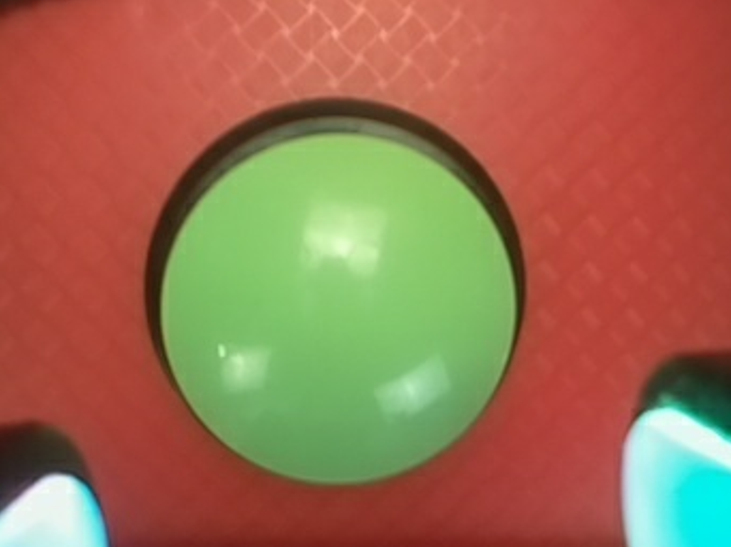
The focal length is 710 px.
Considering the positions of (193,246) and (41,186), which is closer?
(193,246)

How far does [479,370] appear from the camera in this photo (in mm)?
142

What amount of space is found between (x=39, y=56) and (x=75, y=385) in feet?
0.261

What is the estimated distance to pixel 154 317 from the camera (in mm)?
149

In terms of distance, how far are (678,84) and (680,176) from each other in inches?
0.90

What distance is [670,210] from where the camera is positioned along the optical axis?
173 mm

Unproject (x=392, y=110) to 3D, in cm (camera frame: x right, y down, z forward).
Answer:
(0.6, -3.6, 15.5)

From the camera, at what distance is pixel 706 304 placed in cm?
17.7

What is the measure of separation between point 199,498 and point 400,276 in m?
0.083

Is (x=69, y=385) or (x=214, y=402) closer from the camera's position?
(x=214, y=402)

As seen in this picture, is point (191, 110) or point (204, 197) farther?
point (191, 110)

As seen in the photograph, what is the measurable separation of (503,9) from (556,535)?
133 mm

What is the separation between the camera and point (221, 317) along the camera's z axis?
139 millimetres

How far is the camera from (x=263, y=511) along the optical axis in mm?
180

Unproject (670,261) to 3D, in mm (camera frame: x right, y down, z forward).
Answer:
(76, -3, 175)

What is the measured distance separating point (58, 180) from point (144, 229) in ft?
0.077

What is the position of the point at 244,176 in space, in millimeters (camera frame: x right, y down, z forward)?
(-24, -19, 137)

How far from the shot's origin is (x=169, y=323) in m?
0.140

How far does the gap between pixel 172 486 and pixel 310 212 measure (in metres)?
0.085

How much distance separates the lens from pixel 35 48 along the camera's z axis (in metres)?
0.161

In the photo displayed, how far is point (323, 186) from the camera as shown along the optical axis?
0.449 ft
